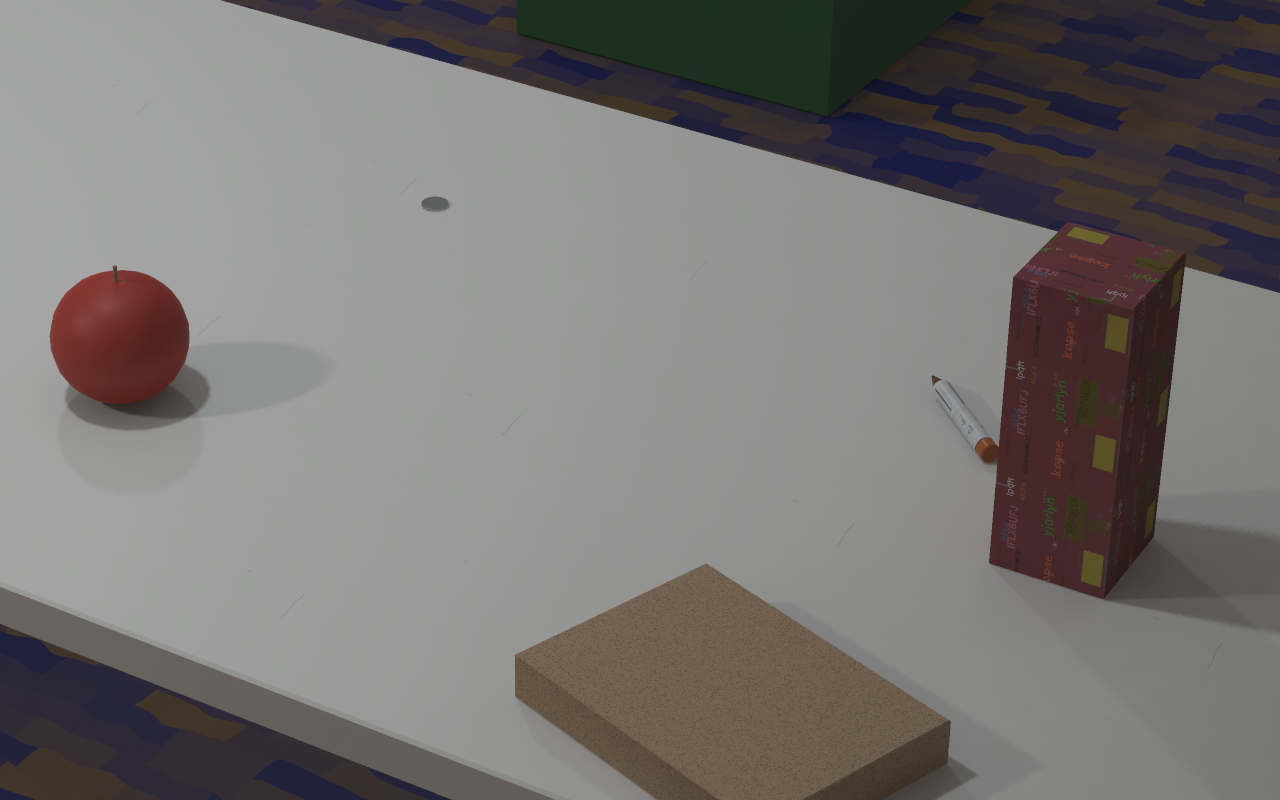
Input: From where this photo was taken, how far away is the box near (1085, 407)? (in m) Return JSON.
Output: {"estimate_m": 1.80}
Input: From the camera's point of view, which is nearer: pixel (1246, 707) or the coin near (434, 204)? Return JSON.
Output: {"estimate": "pixel (1246, 707)"}
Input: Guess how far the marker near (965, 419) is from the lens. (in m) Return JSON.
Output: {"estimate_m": 1.99}
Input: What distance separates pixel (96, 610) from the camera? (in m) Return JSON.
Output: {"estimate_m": 1.83}
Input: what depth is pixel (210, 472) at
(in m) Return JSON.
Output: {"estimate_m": 1.95}
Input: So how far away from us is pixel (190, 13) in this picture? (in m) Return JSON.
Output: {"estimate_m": 2.50}
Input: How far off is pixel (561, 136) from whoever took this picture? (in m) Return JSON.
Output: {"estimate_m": 2.33}
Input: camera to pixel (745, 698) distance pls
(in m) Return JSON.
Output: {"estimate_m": 1.72}
